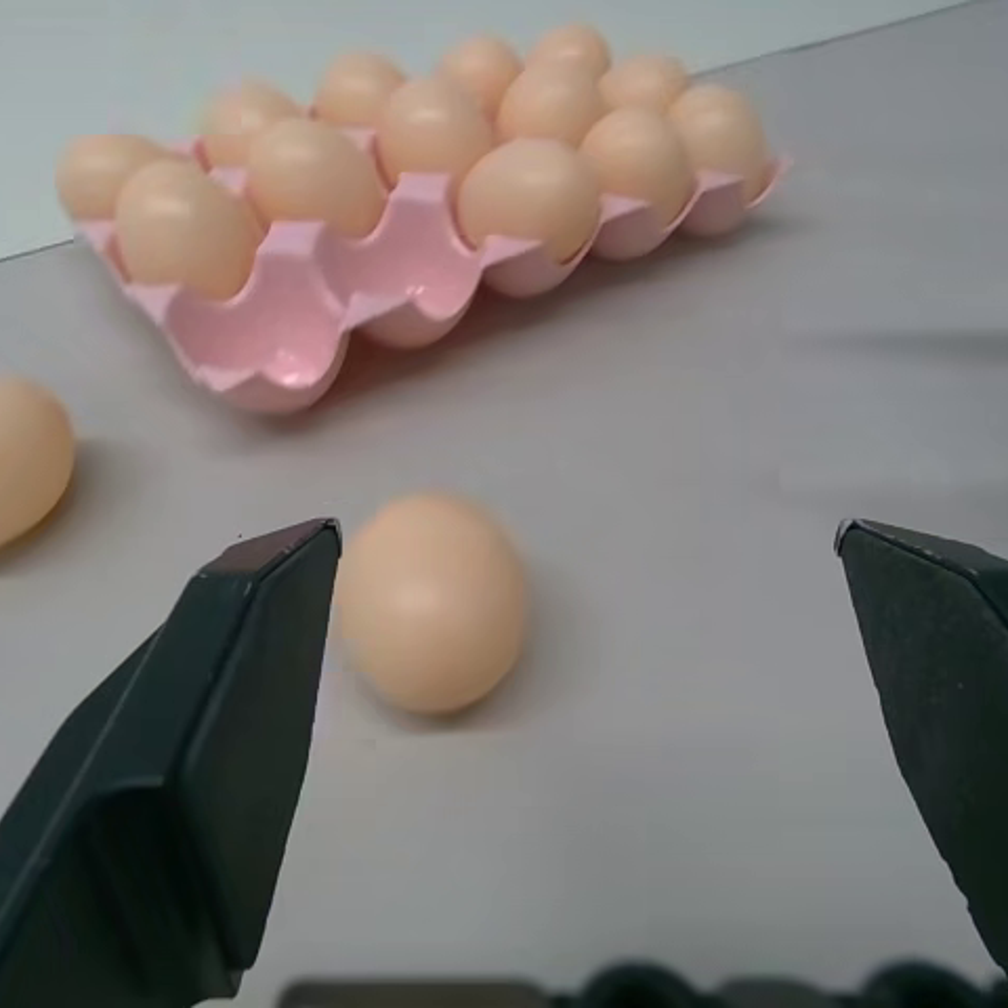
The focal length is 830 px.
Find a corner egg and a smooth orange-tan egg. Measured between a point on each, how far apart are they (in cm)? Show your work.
Corner egg: pixel (307, 173), depth ≈ 24.9 cm
Smooth orange-tan egg: pixel (190, 236), depth ≈ 23.4 cm
Offset across the image ≈ 3.8 cm
Depth offset = 24.9 − 23.4 = 1.5 cm
Straight-line distance = √(offset across the image² + depth offset²) = √(3.8² + 1.5²) = 4.1 cm
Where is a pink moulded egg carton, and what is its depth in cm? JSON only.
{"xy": [265, 347], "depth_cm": 23.7}
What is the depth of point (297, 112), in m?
0.29
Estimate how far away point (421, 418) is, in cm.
23.7
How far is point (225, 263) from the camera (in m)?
0.24
